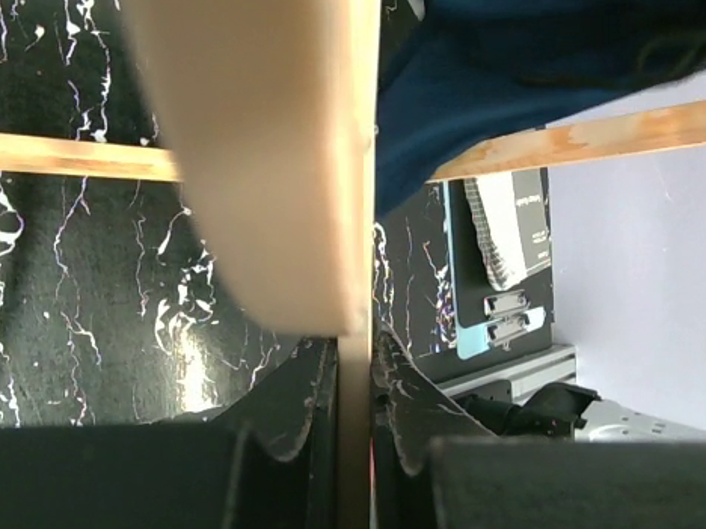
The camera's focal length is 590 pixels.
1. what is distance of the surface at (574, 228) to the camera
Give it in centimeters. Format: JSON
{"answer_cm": 89.8}
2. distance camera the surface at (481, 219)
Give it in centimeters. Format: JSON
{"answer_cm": 69.3}
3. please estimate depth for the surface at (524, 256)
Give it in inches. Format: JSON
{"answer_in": 30.5}
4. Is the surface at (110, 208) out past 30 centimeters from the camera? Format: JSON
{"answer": true}
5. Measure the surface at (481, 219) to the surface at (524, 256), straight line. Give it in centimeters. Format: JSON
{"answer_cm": 11.8}
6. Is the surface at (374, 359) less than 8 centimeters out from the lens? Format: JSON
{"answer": false}
